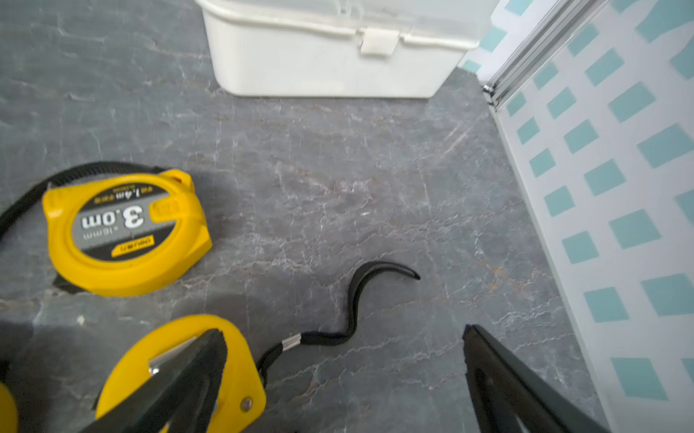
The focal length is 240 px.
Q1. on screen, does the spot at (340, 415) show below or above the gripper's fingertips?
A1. In the photo, the spot at (340, 415) is below the gripper's fingertips.

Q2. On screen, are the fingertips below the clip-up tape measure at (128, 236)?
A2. Yes.

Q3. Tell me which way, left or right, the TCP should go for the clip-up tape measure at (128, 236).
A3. My answer: left.

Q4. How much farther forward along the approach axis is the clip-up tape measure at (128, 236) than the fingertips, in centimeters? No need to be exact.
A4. I'd say 4 centimeters.

